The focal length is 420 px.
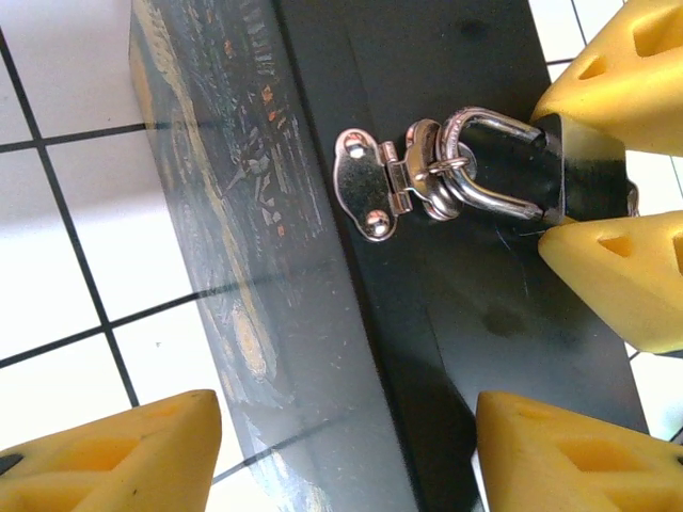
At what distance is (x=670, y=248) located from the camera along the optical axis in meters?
0.084

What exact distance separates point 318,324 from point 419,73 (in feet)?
0.208

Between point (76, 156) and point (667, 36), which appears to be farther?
point (76, 156)

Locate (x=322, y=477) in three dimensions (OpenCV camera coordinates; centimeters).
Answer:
(-0.5, 6.9, 13.3)

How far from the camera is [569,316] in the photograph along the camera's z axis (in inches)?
4.46

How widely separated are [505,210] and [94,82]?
23.2 centimetres

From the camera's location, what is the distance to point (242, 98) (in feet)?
0.352

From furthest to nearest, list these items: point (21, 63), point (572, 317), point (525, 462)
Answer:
point (21, 63) → point (572, 317) → point (525, 462)

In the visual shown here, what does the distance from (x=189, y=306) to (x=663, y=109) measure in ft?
0.726

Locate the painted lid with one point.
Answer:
(224, 213)

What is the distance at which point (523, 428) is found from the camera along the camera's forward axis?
73 mm

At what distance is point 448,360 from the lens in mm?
89

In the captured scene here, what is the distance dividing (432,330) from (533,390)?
0.120 ft

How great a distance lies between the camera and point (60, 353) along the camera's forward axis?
0.208 metres

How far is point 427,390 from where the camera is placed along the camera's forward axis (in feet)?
0.279

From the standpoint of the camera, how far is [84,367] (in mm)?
212

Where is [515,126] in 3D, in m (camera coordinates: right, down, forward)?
(0.043, -0.032, 0.102)

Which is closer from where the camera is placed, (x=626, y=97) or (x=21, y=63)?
(x=626, y=97)
